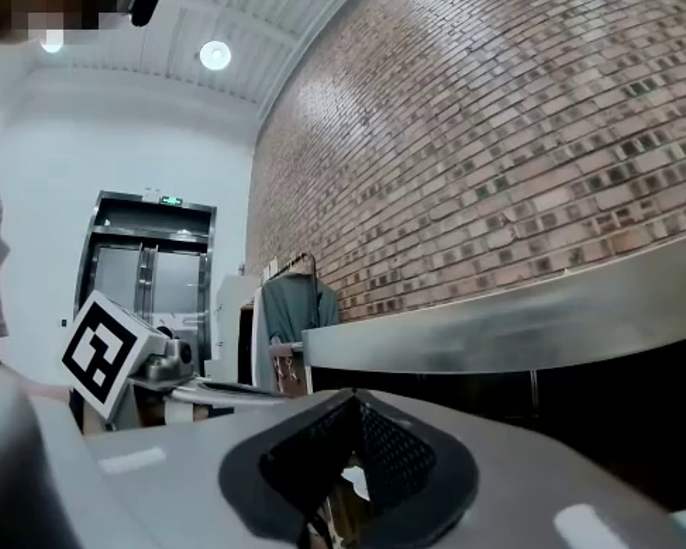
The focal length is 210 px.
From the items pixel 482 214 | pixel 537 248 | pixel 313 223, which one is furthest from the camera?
pixel 313 223

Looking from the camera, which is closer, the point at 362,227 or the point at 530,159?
the point at 530,159

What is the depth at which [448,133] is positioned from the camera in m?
0.737

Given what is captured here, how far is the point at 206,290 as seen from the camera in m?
2.928

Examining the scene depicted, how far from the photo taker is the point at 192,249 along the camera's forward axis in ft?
10.019

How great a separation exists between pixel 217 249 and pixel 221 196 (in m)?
0.991

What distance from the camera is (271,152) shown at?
283.6cm

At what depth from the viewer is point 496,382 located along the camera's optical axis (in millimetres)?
465

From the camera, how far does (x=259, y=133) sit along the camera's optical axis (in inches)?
153.44

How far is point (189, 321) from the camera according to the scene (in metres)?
2.778

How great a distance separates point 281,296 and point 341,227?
554 mm

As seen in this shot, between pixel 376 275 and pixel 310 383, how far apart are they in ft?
2.195

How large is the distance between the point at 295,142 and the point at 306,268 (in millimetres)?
1687

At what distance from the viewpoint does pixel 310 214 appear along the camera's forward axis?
1.610m

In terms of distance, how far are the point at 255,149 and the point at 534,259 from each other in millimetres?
4818

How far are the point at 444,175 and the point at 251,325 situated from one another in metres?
1.537

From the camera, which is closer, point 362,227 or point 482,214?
point 482,214

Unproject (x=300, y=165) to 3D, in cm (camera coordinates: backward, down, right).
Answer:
(-187.7, -102.0, -40.3)

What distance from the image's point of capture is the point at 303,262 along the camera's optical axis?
46.58 inches

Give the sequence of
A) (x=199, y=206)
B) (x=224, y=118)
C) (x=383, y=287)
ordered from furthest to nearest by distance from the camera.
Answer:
(x=224, y=118) > (x=199, y=206) > (x=383, y=287)

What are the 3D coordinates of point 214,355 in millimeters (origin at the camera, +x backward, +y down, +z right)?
(-2688, 1126, -1841)

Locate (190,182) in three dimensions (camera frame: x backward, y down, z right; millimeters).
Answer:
(-3041, -1549, -2543)

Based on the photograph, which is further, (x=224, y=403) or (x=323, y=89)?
(x=323, y=89)
